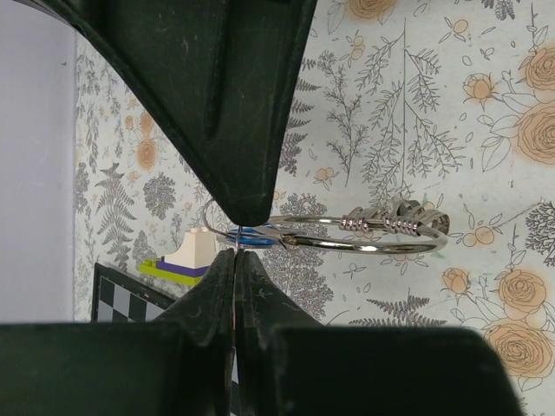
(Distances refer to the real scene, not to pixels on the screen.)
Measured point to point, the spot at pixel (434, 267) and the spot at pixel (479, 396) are 0.29 metres apart.
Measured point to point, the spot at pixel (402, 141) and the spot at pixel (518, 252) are 0.11 metres apart.
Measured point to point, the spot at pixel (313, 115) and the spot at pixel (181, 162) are 0.18 metres apart.
